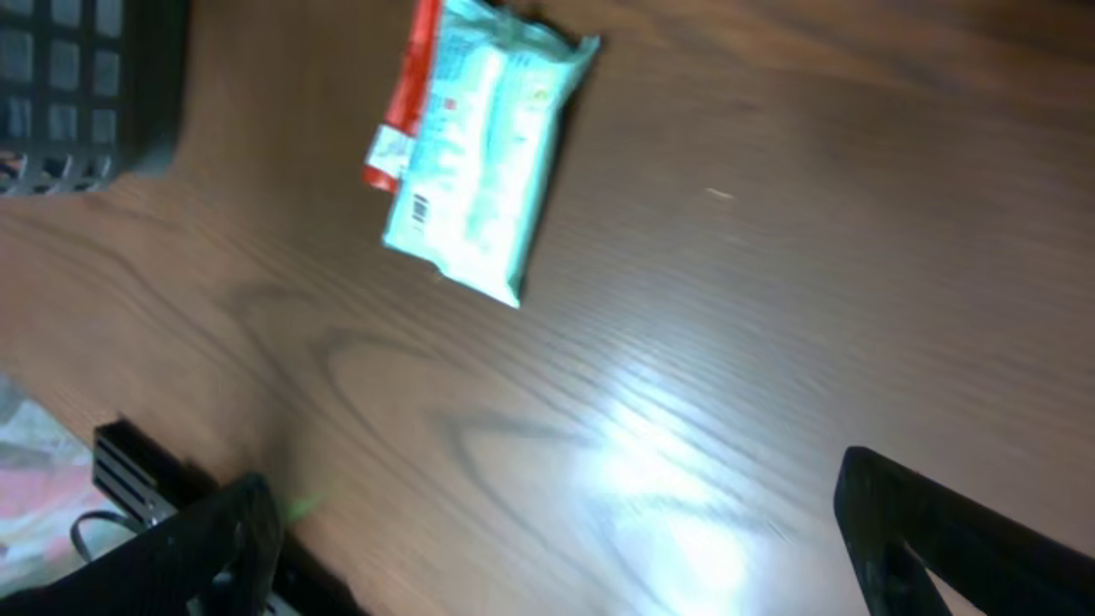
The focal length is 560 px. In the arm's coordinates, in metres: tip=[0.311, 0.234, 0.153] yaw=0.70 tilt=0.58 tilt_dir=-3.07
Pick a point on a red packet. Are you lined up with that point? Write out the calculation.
Red packet: pixel (394, 142)
Spot straight below the gripper: (724, 354)
Error right in the image ≈ -0.171 m
Error up in the image ≈ 0.100 m
Image right, in the arm's axes = (cos(yaw), sin(yaw)) = (cos(0.70), sin(0.70)) = (0.765, 0.644)
Image up, in the arm's axes = (-sin(yaw), cos(yaw)) = (-0.644, 0.765)
Move = error right × image right + error up × image up = -0.171 × (0.765, 0.644) + 0.100 × (-0.644, 0.765) = (-0.195, -0.034) m
New position = tip + move = (0.311, 0.234) + (-0.195, -0.034) = (0.116, 0.200) m
Distance to move = √((-0.195)² + (-0.034)²) = 0.198 m
Lined up (within 0.02 m)? 0.198 ≥ 0.02, so no
